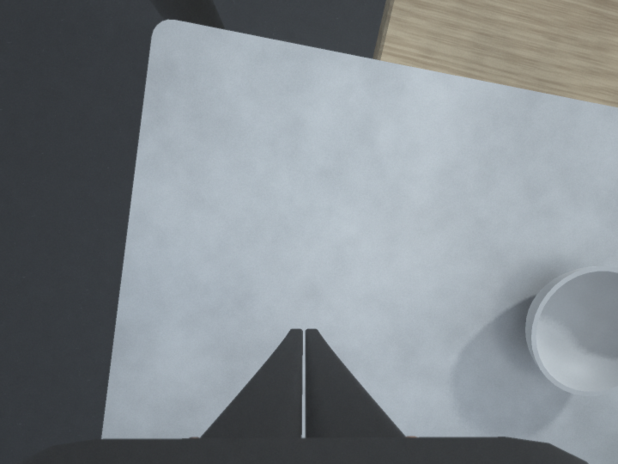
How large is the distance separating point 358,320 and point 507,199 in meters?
0.129

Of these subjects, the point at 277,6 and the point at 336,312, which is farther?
the point at 277,6

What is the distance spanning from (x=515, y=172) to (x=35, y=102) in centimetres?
144.8

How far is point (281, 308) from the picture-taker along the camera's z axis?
201 millimetres

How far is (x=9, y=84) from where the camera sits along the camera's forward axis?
103.9cm

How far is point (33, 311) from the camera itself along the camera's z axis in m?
1.109

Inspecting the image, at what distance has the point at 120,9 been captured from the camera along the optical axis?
1.028m

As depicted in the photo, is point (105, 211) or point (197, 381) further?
point (105, 211)

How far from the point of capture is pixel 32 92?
3.421ft

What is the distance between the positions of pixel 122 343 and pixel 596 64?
36.5 cm

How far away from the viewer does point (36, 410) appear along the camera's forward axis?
114.2 cm

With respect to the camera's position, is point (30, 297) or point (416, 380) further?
point (30, 297)

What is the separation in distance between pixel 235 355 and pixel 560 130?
26.3cm

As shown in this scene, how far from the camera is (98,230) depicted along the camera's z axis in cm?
109.0

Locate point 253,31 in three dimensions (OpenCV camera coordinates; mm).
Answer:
(-194, -704, 1046)

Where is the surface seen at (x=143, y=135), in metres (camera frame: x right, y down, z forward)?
(-0.105, -0.061, 0.189)

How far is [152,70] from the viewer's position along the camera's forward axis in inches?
7.32
